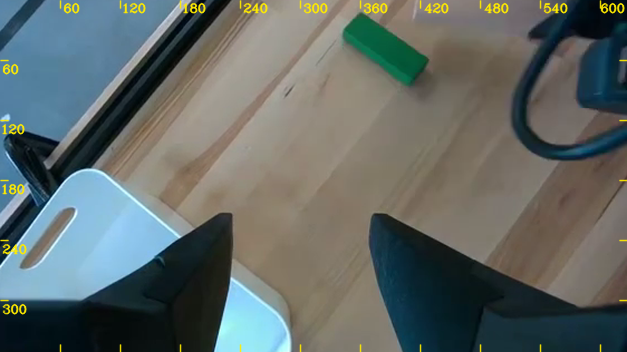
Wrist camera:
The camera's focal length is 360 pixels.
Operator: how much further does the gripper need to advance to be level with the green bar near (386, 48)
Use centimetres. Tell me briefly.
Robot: The green bar near (386, 48) is 23.0cm ahead.
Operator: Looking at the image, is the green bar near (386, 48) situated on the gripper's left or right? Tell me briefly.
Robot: Should be right.
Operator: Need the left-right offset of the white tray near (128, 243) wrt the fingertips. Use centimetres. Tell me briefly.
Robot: 14.2cm to the left, more or less.
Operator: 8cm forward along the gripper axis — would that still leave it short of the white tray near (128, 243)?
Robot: yes
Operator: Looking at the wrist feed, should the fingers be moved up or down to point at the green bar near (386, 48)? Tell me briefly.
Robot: Move the hand up.
